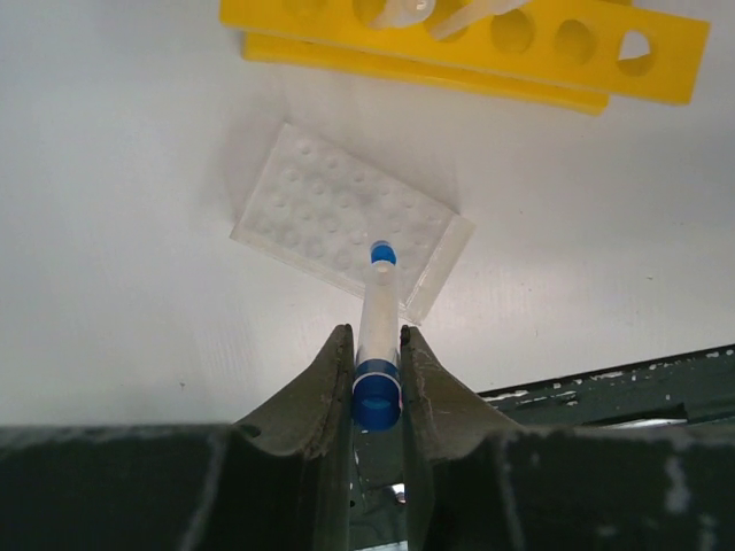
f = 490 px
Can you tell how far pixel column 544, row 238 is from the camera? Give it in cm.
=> 35 centimetres
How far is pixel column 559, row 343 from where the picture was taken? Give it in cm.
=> 37 centimetres
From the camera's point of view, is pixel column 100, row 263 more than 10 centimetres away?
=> yes
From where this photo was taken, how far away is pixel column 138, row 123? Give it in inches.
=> 12 inches
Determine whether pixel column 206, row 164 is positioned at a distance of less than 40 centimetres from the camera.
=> yes
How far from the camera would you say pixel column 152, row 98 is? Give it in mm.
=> 302 millimetres
